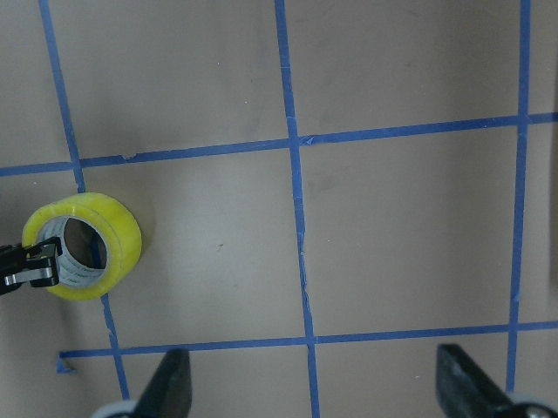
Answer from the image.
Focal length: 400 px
**Question:** How far do the arm's fingertips sit from the roll at (82, 282) in cm? Just the number.
**Answer:** 37.0

